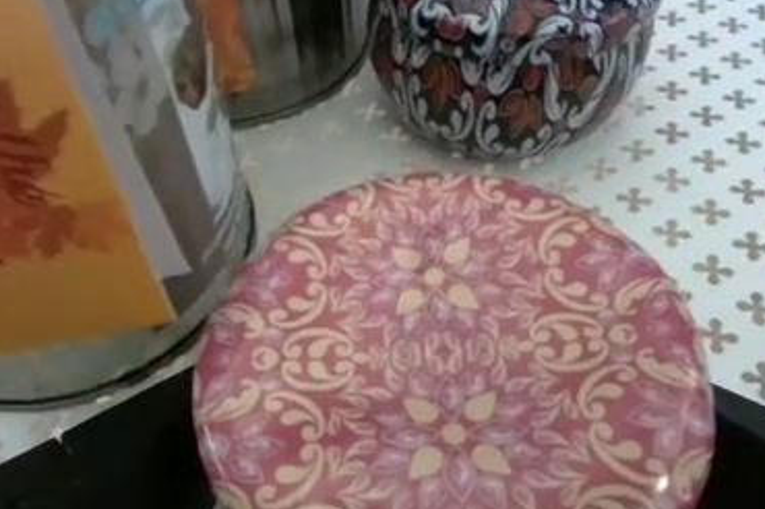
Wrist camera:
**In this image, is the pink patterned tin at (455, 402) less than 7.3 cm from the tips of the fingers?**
yes

